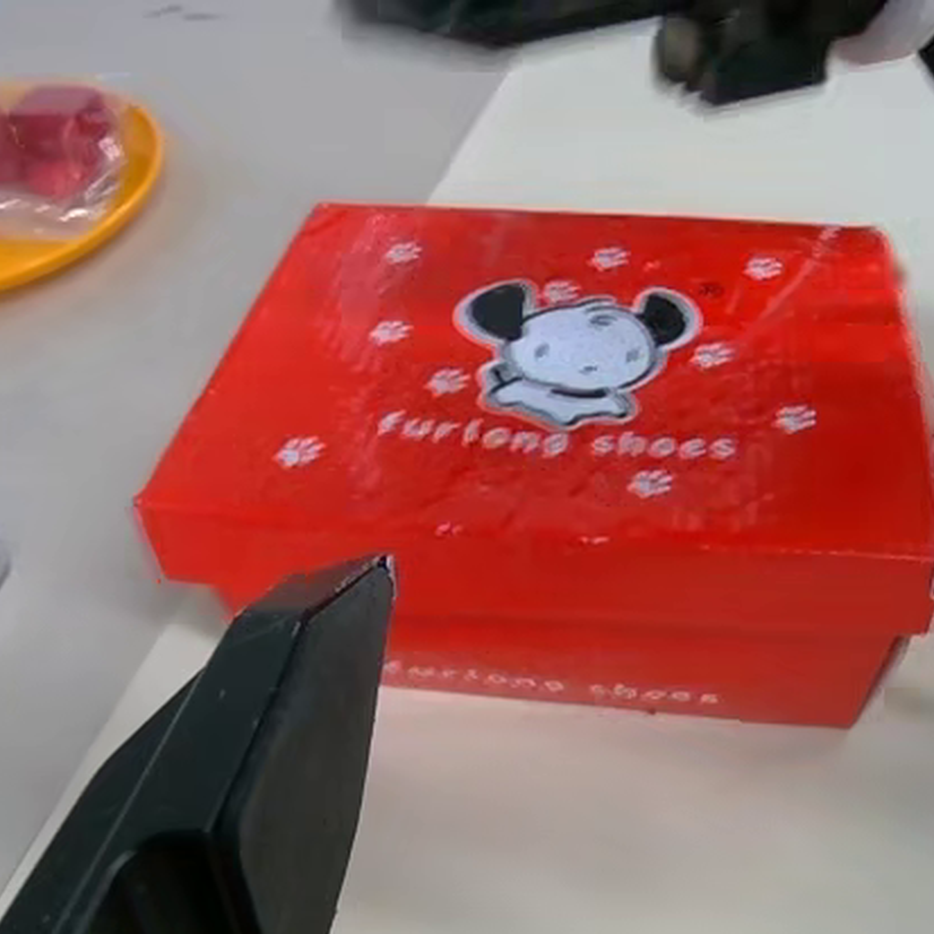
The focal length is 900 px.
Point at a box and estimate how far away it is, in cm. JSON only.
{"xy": [552, 453], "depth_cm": 22.7}
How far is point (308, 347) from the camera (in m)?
0.258
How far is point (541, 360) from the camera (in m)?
0.250
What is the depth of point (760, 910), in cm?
22.4
